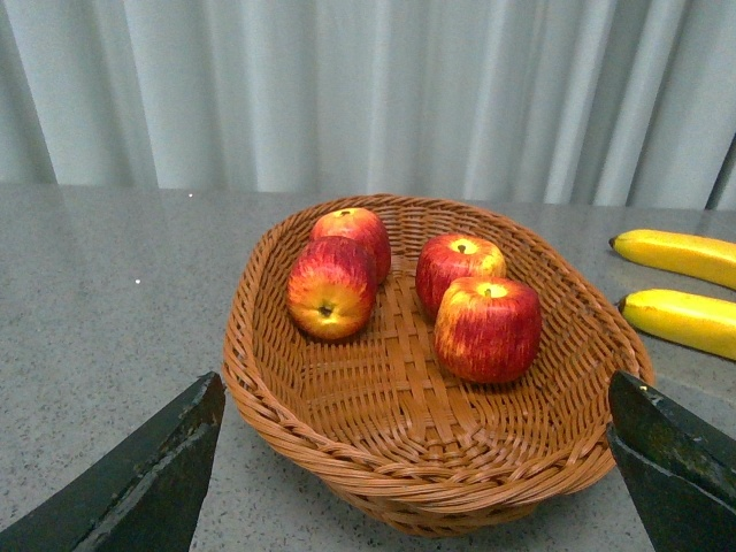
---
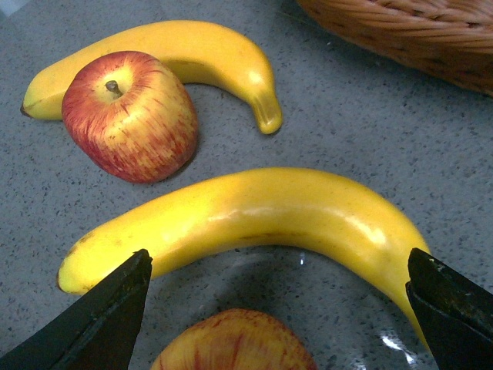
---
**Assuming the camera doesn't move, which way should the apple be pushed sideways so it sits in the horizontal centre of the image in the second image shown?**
right

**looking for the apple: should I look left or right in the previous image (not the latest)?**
right

